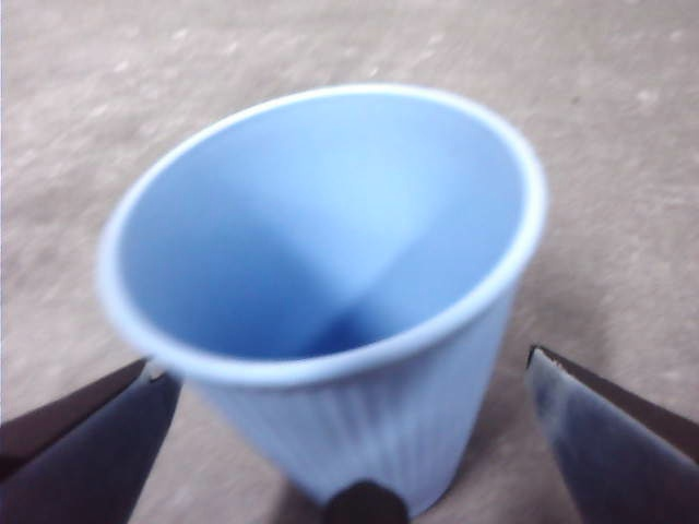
[request] What's the extra depth of pixel [347, 79] beyond the cup at [327, 252]? I need it in millimeters. Write NOT_FOUND for anything that's not in the picture.
[reply] ~217 mm.
[request] distance from camera to pixel [3, 411]? I need it in millimeters.
[reply] ~199 mm.
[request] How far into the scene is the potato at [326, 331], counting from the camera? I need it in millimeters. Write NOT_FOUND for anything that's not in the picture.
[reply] NOT_FOUND
